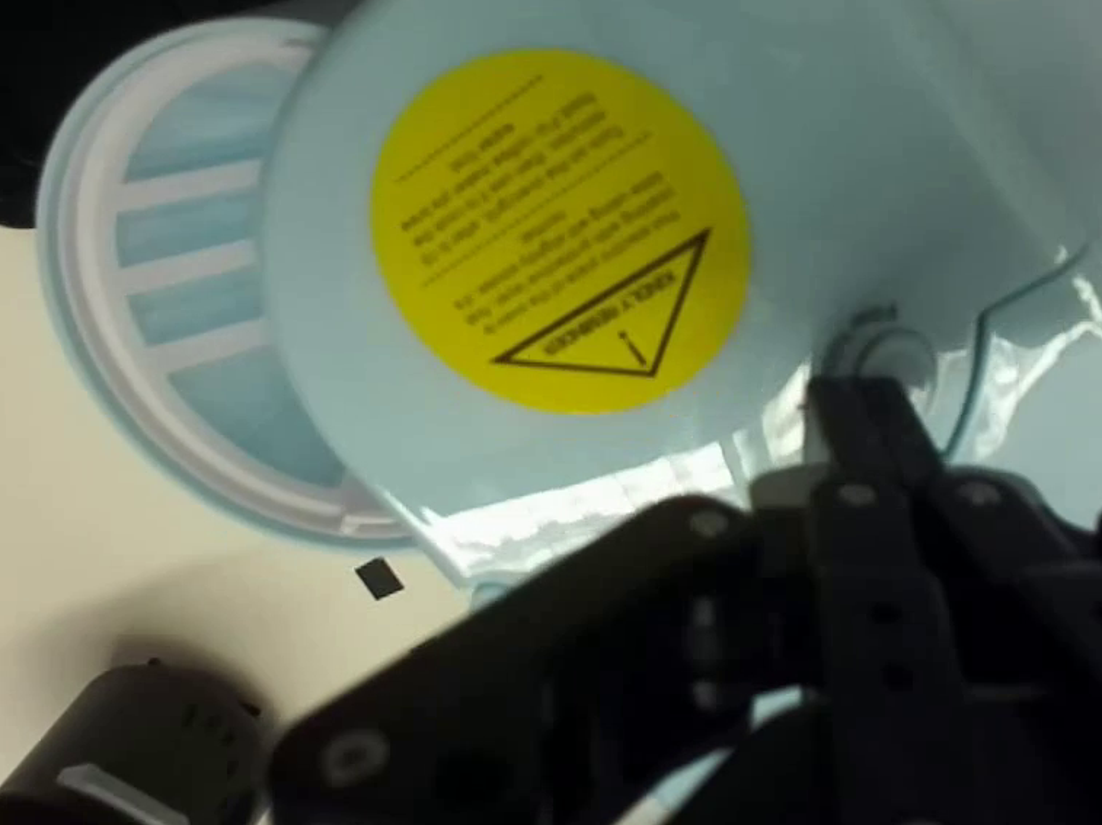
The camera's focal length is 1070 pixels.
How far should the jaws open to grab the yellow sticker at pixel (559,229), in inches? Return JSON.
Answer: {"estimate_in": 2.5}
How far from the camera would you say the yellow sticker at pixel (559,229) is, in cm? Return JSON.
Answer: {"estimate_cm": 17.5}
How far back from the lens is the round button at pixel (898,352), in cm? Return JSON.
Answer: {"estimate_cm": 17.2}
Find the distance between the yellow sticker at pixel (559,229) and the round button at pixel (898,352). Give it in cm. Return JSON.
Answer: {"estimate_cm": 5.9}
